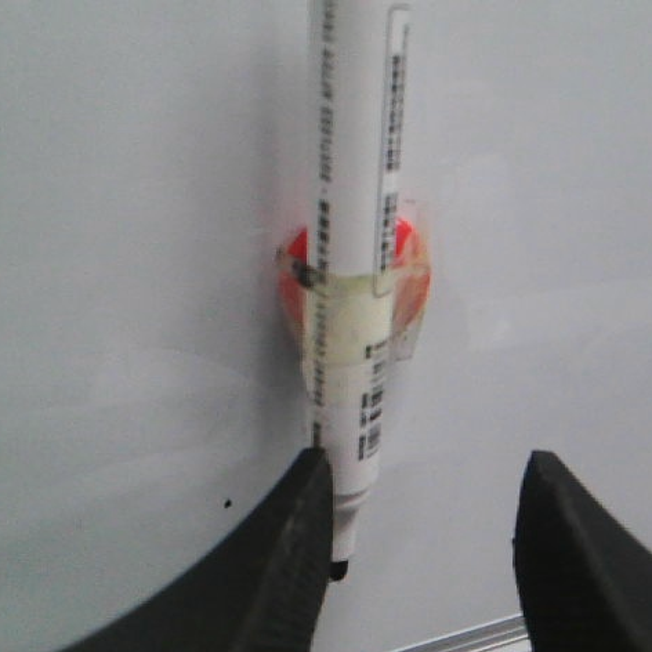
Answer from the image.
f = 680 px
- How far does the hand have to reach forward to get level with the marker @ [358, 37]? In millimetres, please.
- About 7 millimetres along the axis.
